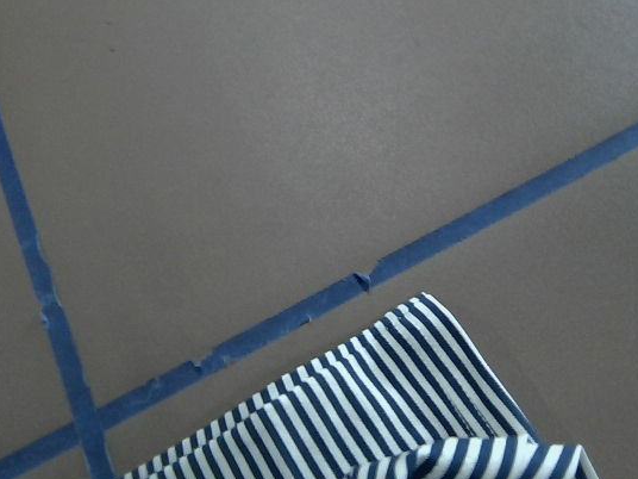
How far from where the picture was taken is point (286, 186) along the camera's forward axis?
26.0 cm

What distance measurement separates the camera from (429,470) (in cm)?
19.1

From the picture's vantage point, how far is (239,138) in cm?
27.4

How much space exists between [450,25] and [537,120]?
2.84 inches

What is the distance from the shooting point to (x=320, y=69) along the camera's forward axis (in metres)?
0.29

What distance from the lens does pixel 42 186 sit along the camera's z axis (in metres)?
0.28

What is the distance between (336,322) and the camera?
0.23 metres

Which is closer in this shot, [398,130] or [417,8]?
[398,130]

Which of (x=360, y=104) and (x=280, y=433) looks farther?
(x=360, y=104)

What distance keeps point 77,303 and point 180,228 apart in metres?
0.06

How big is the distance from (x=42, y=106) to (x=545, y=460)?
29.1 cm

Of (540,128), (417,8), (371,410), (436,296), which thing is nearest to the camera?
(371,410)

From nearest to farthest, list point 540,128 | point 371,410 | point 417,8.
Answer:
point 371,410 < point 540,128 < point 417,8

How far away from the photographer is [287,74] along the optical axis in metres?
0.29

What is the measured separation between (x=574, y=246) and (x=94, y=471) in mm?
216

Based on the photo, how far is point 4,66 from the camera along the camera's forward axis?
0.31m

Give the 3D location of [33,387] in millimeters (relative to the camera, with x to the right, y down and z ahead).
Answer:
(-120, 63, 234)

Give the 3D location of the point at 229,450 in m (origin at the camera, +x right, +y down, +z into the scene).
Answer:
(-0.034, 0.079, 0.209)

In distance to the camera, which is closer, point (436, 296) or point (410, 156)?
point (436, 296)

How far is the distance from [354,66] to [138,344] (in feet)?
0.56

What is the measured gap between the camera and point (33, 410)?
230mm

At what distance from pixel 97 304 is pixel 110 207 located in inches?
1.90

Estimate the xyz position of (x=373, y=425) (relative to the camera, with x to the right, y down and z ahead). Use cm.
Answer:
(2.0, 6.9, 20.6)
